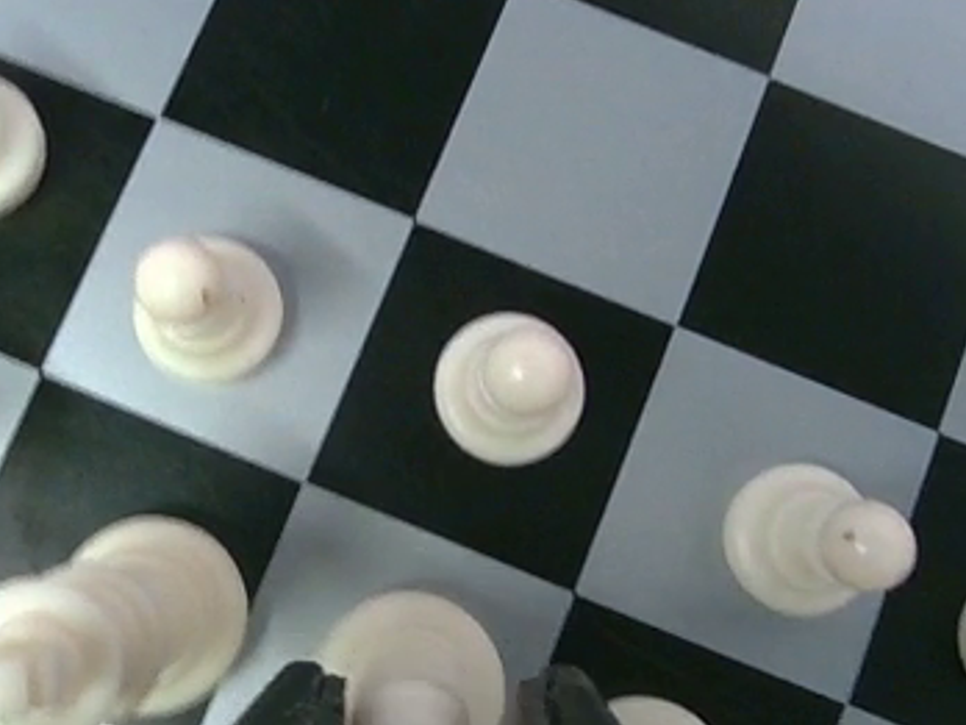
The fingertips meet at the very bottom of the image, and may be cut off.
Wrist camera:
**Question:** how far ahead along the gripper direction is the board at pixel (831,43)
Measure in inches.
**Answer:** ~2.3 in

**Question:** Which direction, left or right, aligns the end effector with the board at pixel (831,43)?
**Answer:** right

